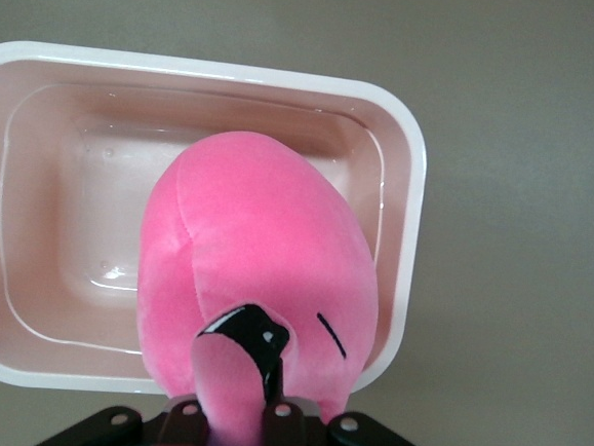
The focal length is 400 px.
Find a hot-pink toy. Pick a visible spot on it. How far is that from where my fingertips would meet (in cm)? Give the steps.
Where the fingertips would meet: at (252, 381), depth ≈ 16.4 cm
Hot-pink toy: at (256, 263), depth ≈ 17.8 cm
Forward = object depth − fingertip depth = 17.8 − 16.4 = 1.4 cm
Right of the fingertips ≈ 0.1 cm
Down from the fingertips ≈ -4.8 cm
Distance = √(forward² + right² + down²) = √(1.4² + 0.1² + (-4.8)²) = 5.0 cm
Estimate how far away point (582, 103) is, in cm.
44.7
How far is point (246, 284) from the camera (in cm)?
17.5
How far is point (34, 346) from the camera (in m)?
0.313
